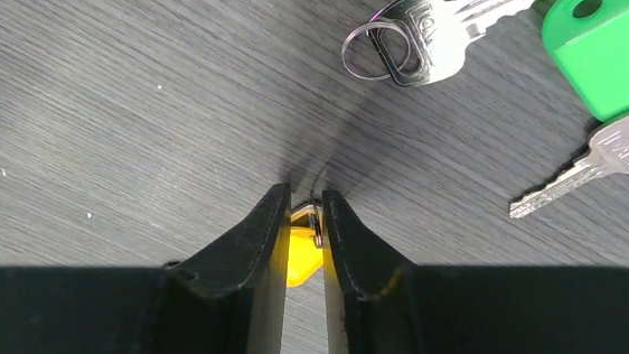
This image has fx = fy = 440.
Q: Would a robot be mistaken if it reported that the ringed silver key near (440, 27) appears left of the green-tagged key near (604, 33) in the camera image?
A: no
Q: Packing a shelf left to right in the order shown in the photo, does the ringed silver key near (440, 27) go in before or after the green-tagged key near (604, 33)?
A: before
